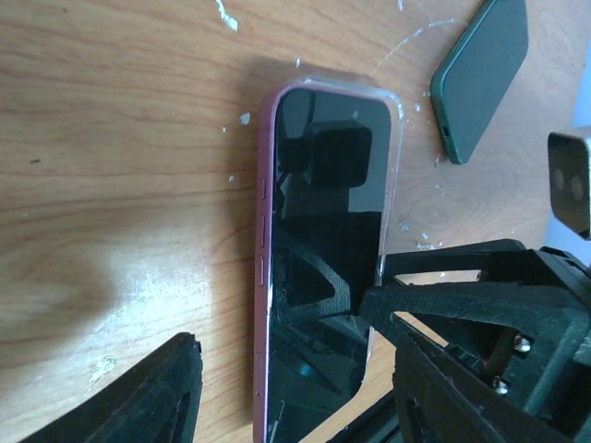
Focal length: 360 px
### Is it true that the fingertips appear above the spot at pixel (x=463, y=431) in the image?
Yes.

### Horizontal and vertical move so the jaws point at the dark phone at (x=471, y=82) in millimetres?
Translate 114 millimeters right and 57 millimeters up.

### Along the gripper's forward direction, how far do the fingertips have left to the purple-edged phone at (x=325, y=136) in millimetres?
About 65 millimeters along the axis.

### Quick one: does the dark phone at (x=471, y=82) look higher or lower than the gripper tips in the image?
The dark phone at (x=471, y=82) is higher in the image.

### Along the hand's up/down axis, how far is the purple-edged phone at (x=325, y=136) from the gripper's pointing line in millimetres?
A correction of 44 millimeters up.

